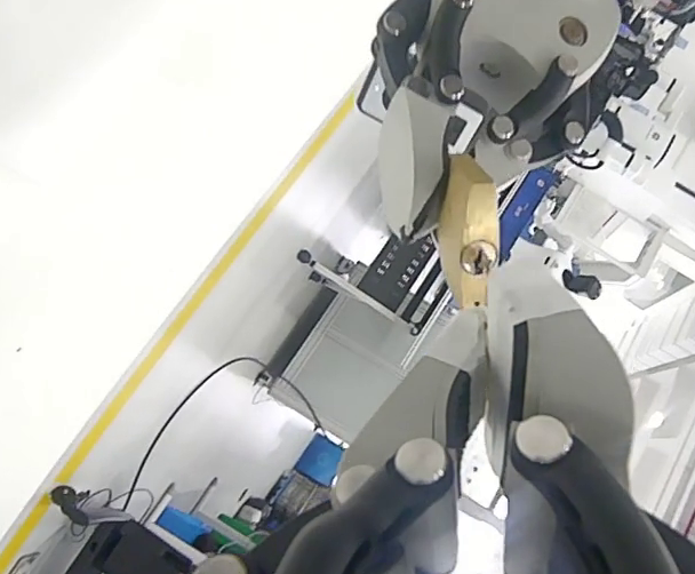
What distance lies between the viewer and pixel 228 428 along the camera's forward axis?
3399mm

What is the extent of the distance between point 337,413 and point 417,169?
314.7cm

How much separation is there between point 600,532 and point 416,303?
2937 mm

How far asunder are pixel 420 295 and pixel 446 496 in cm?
293.2

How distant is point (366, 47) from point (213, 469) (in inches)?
128.30

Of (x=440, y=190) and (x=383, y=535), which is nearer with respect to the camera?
(x=383, y=535)

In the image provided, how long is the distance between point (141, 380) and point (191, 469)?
1.162m

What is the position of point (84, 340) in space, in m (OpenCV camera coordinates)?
(-0.222, 0.047, 0.521)

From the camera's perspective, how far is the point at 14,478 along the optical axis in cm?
53.6

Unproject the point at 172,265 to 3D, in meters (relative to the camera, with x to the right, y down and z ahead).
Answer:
(-0.162, -0.020, 0.575)

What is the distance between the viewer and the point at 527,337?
0.333 ft

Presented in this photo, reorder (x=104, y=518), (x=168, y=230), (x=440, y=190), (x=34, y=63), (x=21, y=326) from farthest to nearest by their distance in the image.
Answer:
(x=104, y=518)
(x=168, y=230)
(x=21, y=326)
(x=34, y=63)
(x=440, y=190)

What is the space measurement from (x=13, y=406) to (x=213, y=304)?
1.914 m

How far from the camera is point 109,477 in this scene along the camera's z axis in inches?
92.58

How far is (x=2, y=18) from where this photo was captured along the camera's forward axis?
1.028ft

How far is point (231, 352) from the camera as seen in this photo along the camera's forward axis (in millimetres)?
2854

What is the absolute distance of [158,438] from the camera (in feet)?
8.441

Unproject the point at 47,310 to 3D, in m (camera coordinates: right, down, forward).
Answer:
(-0.224, 0.019, 0.463)

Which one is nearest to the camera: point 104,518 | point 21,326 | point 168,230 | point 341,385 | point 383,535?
point 383,535

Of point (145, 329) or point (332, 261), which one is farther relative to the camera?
point (332, 261)

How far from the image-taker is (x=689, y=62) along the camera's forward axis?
5.979 metres

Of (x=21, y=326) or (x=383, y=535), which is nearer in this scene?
(x=383, y=535)

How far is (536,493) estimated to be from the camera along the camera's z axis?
0.078m
